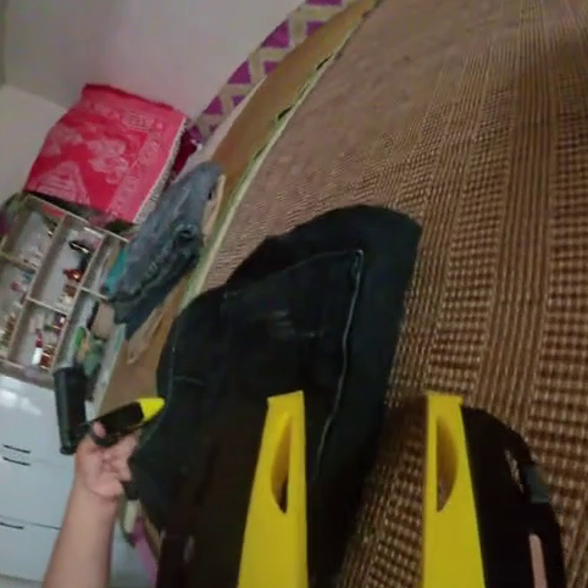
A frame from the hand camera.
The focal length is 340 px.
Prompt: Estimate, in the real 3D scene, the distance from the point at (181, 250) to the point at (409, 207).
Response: approximately 0.656 metres

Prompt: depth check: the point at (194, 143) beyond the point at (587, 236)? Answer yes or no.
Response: yes

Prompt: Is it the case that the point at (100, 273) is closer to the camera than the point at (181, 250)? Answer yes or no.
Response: no

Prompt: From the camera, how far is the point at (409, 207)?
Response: approximately 0.352 metres

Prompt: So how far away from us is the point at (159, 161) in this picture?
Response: approximately 3.071 metres

